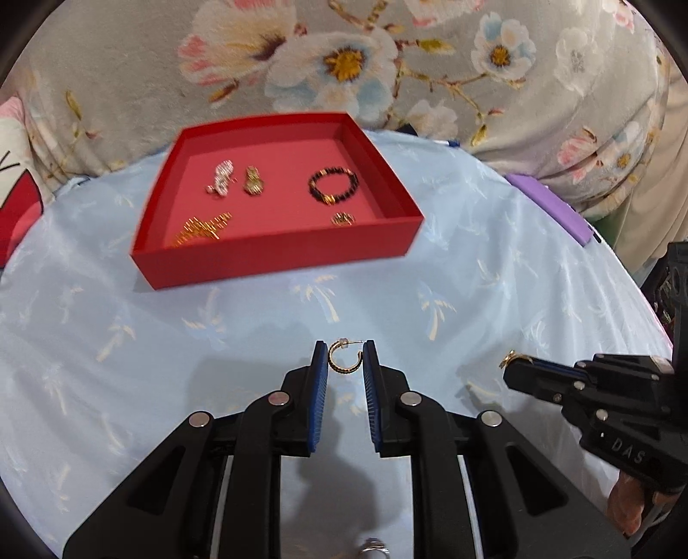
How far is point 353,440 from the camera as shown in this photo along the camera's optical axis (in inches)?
5.34

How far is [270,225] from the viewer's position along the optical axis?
251 mm

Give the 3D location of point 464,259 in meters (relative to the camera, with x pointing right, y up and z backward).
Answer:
(0.131, 0.021, -0.267)

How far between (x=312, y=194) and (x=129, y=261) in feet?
0.701

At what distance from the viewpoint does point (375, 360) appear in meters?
0.103

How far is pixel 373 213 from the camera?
0.282m

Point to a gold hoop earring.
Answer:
[343,358]

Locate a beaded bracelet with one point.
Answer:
(333, 185)

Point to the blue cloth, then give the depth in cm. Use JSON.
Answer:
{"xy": [473, 280], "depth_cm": 24.7}

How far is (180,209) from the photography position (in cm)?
24.8

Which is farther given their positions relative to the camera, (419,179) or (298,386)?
(419,179)

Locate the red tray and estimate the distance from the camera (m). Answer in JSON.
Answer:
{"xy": [275, 258], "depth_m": 0.202}

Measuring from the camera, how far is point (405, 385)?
0.291 feet

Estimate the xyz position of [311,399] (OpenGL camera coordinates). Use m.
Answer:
(-0.011, -0.040, -0.081)

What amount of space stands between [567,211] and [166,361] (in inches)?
30.47

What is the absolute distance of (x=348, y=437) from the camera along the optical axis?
5.38 inches

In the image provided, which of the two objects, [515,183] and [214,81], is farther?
[515,183]

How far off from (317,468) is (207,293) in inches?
6.06

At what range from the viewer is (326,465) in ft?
0.403

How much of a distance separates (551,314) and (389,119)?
436 millimetres

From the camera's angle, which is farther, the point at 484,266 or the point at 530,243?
the point at 530,243
